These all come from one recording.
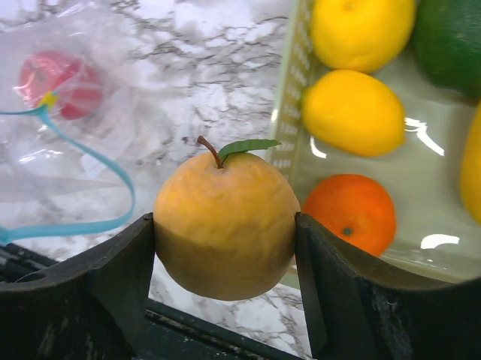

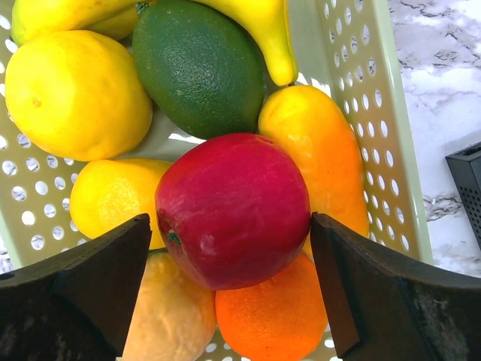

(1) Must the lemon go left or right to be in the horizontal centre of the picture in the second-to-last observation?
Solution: left
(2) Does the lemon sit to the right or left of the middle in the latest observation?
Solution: left
